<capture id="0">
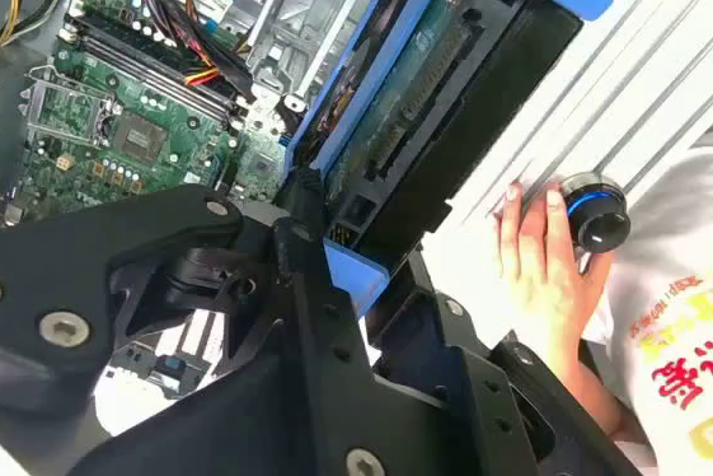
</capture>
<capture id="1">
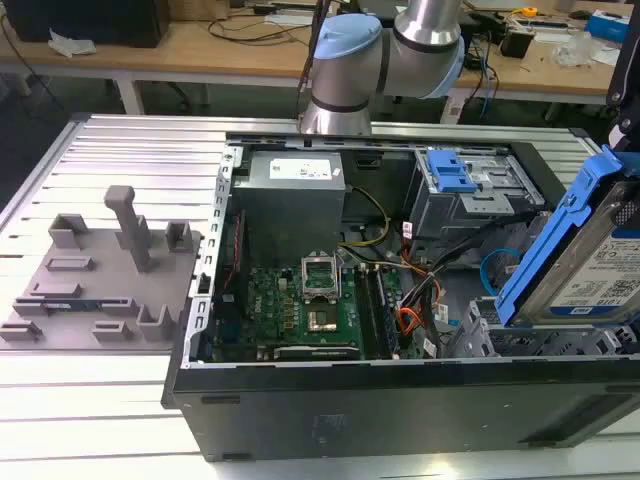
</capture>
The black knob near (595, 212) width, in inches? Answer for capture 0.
Looks like 2.0 in.
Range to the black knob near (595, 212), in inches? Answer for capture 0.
17.8 in or so.
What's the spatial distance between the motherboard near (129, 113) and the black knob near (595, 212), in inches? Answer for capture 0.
Around 16.7 in.
